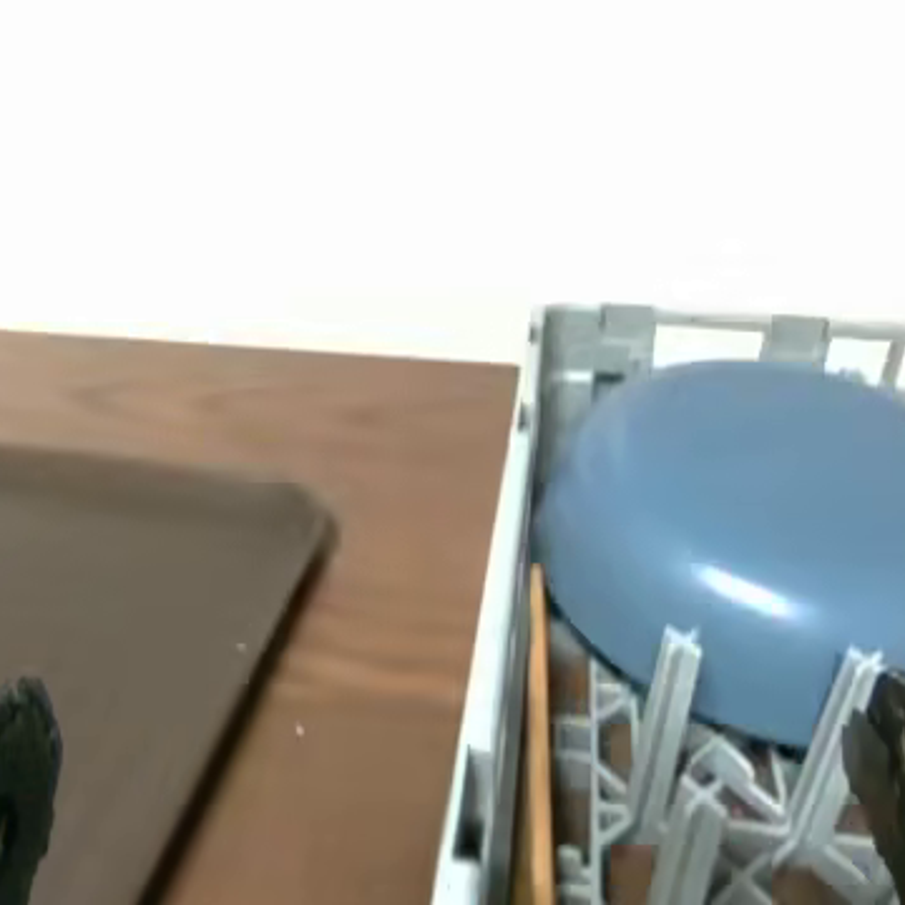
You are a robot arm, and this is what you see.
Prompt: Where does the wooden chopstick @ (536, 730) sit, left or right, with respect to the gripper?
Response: The answer is right.

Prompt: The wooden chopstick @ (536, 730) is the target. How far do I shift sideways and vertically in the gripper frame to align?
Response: Move the gripper 3.0 cm right and 12.2 cm down.

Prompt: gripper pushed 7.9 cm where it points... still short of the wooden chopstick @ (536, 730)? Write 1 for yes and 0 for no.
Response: 1

